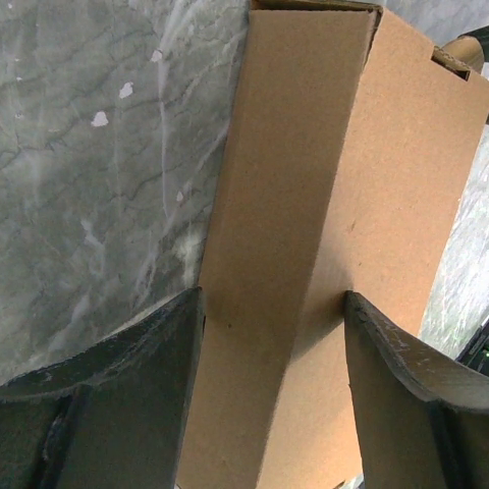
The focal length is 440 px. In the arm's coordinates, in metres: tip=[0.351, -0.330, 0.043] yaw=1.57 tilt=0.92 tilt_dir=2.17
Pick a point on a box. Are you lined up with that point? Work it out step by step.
Box: pixel (362, 107)
Where the gripper would land if lowered vertically: (272, 298)
Error right in the image ≈ 0.011 m
Error up in the image ≈ 0.064 m
Image right, in the arm's axes = (cos(yaw), sin(yaw)) = (cos(1.57), sin(1.57)) = (0.001, 1.000)
Image up, in the arm's axes = (-sin(yaw), cos(yaw)) = (-1.000, 0.001)
Move = error right × image right + error up × image up = 0.011 × (0.001, 1.000) + 0.064 × (-1.000, 0.001) = (-0.064, 0.011) m
Target = tip + move = (0.351, -0.330) + (-0.064, 0.011) = (0.287, -0.319) m
Distance to move = √((-0.064)² + 0.011²) = 0.065 m
Lined up (within 0.02 m)? 0.065 ≥ 0.02, so no
